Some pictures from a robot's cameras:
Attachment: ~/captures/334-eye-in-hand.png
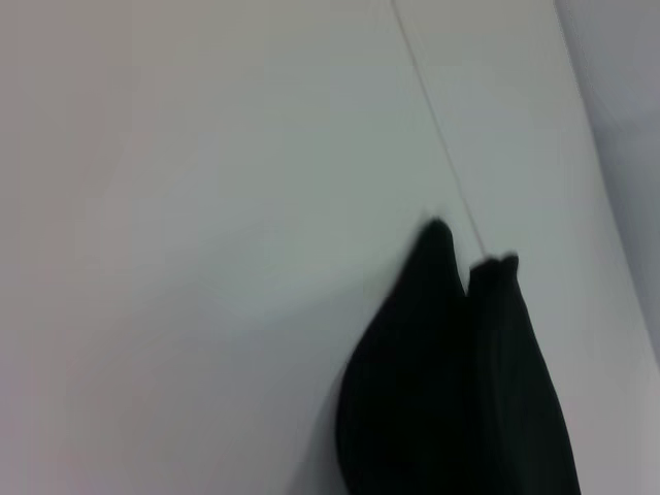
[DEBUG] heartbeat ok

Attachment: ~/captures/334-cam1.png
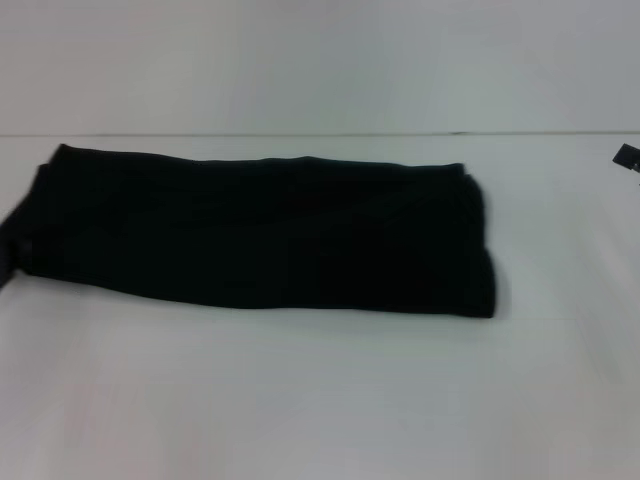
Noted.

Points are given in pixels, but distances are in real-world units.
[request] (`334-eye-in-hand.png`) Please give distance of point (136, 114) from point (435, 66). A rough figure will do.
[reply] Around 25 cm
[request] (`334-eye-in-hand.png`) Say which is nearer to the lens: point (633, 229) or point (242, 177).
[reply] Point (242, 177)
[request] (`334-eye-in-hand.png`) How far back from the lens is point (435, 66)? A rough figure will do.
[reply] Around 37 cm
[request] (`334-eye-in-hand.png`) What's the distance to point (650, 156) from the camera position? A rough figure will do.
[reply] Around 87 cm
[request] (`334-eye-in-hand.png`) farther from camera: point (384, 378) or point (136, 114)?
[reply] Point (384, 378)
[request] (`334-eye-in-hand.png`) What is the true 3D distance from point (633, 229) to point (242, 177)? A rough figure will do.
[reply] Around 89 cm
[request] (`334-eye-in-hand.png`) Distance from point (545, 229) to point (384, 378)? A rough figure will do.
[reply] Around 33 cm
